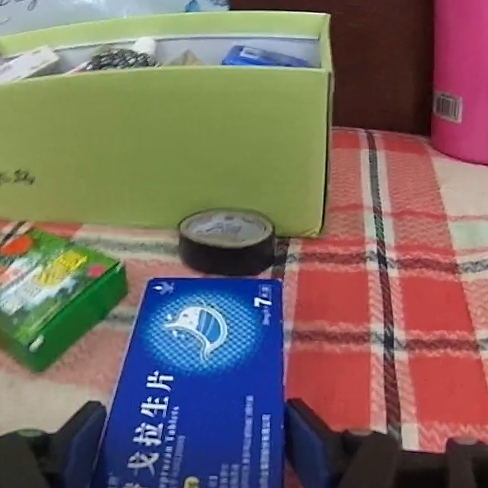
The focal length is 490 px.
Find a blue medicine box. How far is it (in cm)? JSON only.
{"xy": [197, 366], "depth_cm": 14.0}
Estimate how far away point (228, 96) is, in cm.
19.7
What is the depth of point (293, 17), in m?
0.298
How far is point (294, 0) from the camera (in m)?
0.317
